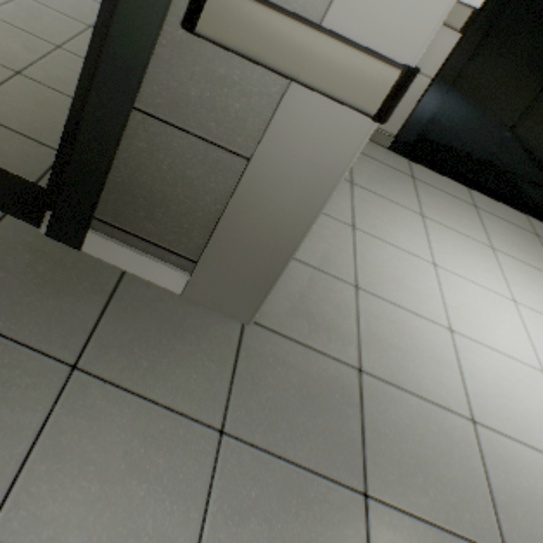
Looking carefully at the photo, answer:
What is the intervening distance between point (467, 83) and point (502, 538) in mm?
2929

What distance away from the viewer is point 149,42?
1.54 m

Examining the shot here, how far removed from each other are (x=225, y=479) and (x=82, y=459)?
0.42 meters

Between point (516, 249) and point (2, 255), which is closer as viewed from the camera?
point (2, 255)

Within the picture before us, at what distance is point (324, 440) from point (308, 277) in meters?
0.79

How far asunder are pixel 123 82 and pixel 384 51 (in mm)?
796

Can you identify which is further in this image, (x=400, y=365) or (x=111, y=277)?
(x=400, y=365)

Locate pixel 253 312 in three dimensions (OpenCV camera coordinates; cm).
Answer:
(-8, 13, 217)

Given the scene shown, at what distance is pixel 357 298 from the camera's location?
266 cm

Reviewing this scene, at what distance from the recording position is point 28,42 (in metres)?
2.98

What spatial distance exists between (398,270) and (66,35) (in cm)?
247

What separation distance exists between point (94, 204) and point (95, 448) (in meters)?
0.79

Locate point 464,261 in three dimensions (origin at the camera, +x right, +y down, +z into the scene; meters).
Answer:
(1.11, -0.09, 3.39)

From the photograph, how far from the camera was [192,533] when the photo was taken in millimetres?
1610

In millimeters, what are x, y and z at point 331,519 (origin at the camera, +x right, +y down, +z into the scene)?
(164, 702, 1836)

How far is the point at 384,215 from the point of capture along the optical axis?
337 cm

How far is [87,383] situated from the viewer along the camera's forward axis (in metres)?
1.74

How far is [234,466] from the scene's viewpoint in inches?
70.8

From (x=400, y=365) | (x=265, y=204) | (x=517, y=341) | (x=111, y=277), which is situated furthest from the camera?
(x=517, y=341)

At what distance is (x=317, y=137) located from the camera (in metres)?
1.69

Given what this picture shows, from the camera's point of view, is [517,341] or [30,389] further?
[517,341]

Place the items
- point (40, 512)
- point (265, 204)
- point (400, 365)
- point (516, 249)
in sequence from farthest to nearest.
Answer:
point (516, 249) → point (400, 365) → point (265, 204) → point (40, 512)

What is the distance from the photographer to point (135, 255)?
6.78ft
